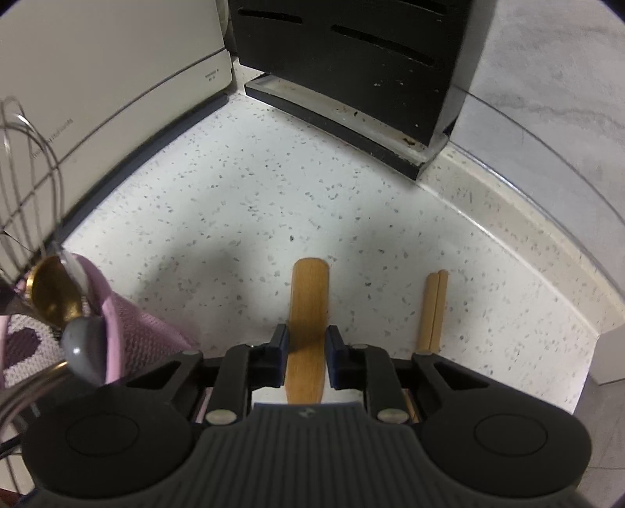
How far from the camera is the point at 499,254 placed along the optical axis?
0.187 meters

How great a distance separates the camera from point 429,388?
0.069 meters

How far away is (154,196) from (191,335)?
0.419 ft

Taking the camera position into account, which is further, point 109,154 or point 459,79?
point 109,154

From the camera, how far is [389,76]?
4.80 inches

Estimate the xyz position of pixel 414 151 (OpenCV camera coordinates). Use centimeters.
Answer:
(6.2, -6.5, 15.3)

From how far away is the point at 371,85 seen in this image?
0.439 feet

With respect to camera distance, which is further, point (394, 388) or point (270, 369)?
point (270, 369)

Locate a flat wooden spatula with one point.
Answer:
[309, 301]

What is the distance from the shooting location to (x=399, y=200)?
21.0 centimetres

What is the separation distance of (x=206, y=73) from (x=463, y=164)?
9.64 inches

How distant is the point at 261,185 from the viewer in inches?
8.66

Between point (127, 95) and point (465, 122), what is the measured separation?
0.863 feet

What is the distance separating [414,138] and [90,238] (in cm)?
26.4

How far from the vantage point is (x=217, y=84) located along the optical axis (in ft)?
0.826

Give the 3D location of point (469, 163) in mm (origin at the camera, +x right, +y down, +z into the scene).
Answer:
(114, -70, 174)

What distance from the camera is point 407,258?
18.9 centimetres

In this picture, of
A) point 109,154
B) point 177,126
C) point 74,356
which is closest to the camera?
point 74,356
